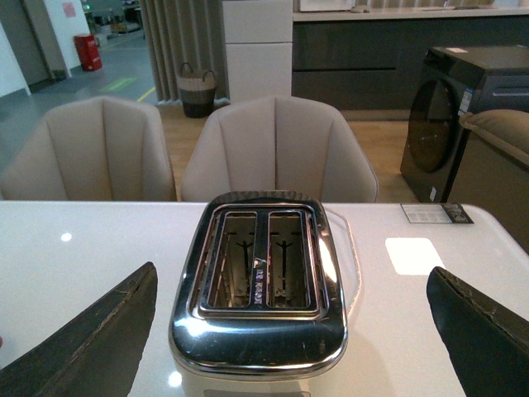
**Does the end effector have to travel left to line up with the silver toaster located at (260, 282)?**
yep

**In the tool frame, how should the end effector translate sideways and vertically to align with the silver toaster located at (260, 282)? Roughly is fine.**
It's 1cm left and 15cm down.

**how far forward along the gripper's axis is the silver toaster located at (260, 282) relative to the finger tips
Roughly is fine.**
Roughly 15cm ahead of the tips.

